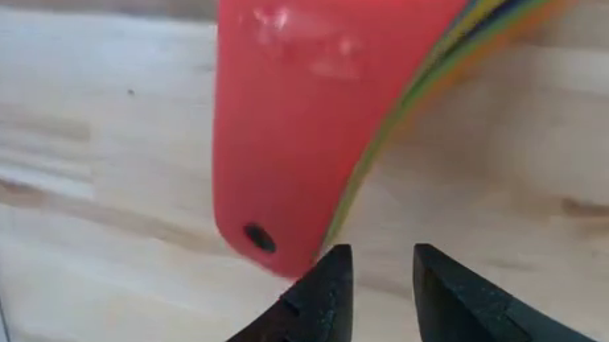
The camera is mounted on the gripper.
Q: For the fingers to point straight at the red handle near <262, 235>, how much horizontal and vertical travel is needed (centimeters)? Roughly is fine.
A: left: 3; up: 1
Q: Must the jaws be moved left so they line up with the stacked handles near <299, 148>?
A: Yep
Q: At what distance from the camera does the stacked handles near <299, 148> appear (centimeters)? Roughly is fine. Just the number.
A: 9
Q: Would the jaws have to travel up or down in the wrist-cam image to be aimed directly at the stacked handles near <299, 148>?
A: up
